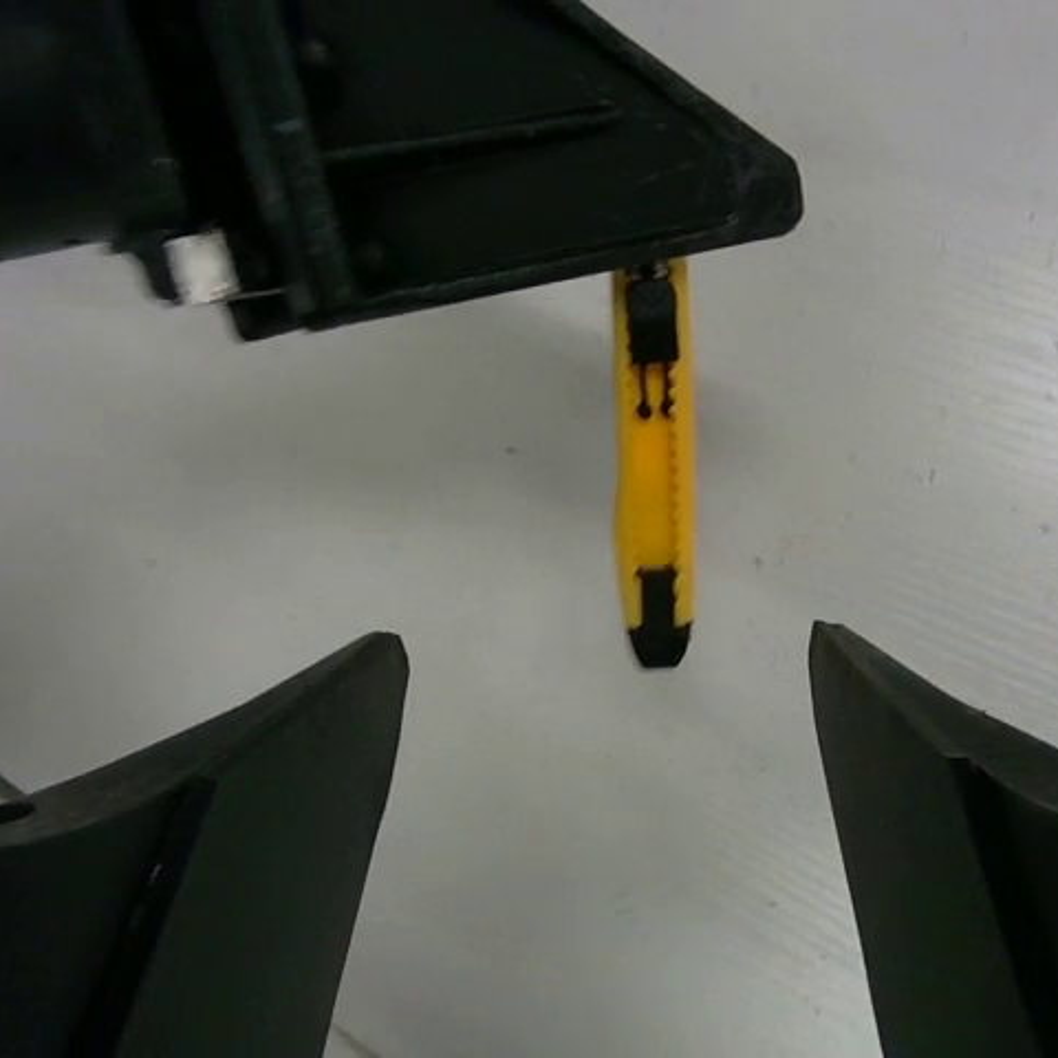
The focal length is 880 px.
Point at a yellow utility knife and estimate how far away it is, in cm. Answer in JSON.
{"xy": [655, 364], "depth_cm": 17.0}
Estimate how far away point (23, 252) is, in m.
0.144
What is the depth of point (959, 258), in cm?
25.7
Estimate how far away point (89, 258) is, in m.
0.368
